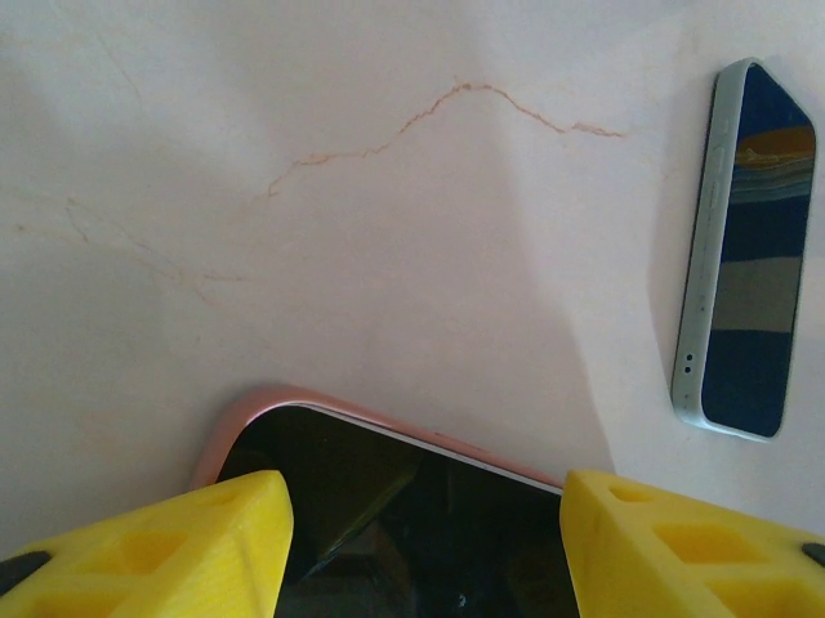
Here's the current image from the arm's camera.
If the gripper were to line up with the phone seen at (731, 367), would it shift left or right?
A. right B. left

A. right

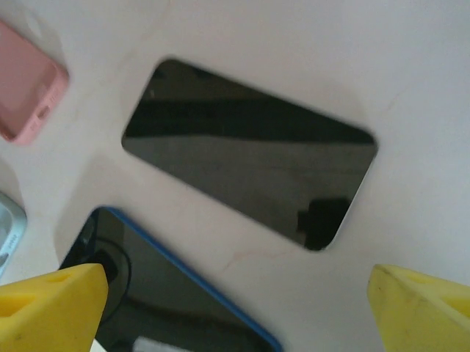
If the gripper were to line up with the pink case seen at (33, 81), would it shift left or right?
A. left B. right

A. left

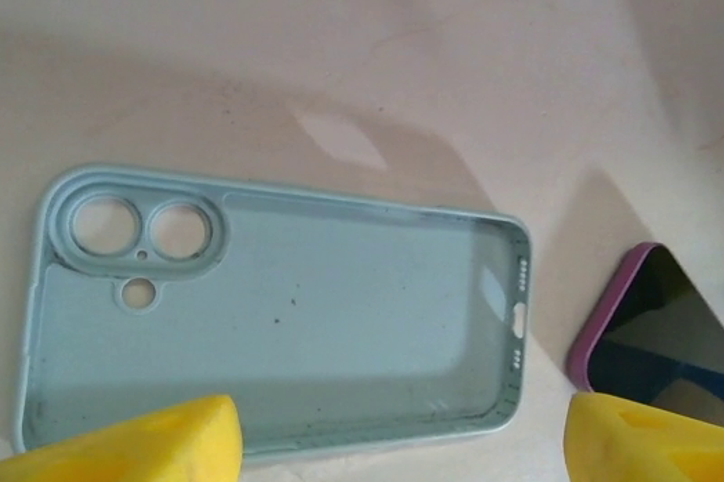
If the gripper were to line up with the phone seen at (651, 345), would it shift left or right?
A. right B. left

A. right

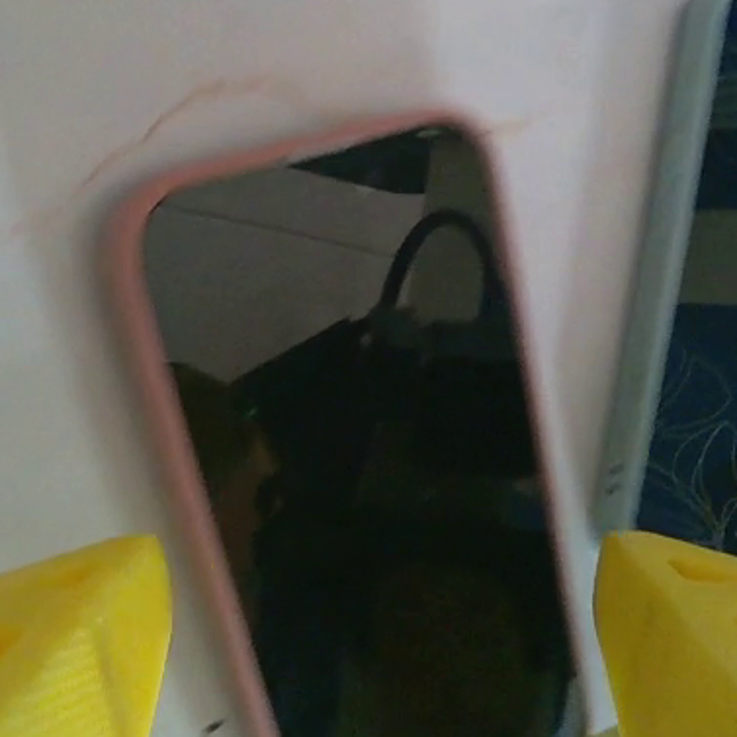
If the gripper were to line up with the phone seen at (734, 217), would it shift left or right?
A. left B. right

B. right

